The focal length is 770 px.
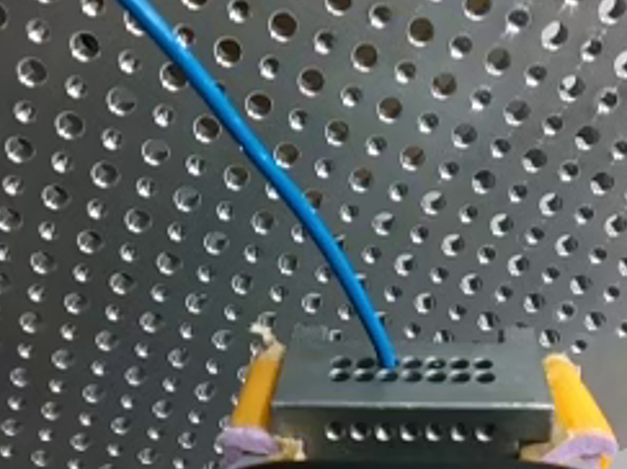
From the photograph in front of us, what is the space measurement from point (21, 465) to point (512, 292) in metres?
0.22

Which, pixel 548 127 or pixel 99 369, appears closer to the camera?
pixel 548 127

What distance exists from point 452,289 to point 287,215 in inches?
2.86

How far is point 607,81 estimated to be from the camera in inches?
10.32

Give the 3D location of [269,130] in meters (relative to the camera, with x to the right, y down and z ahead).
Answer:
(-0.015, -0.036, 0.274)

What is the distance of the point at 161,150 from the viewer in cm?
28.4

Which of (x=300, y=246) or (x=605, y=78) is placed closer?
(x=605, y=78)

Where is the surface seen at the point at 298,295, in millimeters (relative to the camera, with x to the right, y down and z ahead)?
(-6, 24, 306)

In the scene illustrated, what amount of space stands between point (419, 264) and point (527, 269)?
44 mm

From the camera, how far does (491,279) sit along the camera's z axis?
0.992 ft

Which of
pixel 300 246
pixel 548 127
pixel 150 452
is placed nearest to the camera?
pixel 548 127

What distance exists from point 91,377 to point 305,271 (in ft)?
0.33

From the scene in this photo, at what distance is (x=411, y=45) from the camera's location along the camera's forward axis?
258 millimetres

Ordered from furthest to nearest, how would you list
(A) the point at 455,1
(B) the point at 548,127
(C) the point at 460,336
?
(C) the point at 460,336 → (B) the point at 548,127 → (A) the point at 455,1

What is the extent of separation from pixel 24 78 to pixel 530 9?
16.6cm

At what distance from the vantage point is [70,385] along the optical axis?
0.33 metres

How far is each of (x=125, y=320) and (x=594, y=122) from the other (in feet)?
0.64

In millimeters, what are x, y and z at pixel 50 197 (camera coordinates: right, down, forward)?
(-93, -13, 290)

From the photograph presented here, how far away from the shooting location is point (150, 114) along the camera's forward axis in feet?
0.89

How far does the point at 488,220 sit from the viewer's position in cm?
28.9

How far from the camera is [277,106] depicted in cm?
27.0

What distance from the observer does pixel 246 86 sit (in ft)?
0.88

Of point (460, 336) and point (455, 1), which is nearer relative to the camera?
point (455, 1)
